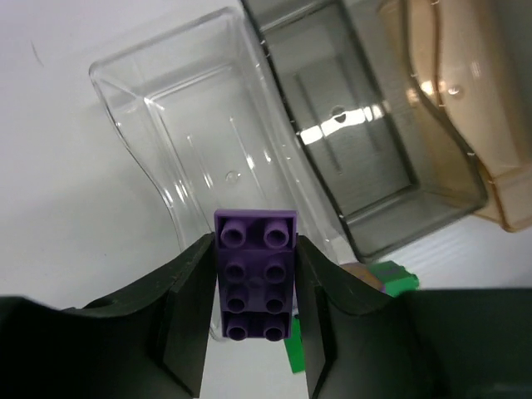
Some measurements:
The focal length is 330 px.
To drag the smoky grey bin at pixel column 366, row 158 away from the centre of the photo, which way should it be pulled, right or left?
right

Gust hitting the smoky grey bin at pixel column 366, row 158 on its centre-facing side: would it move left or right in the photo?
right

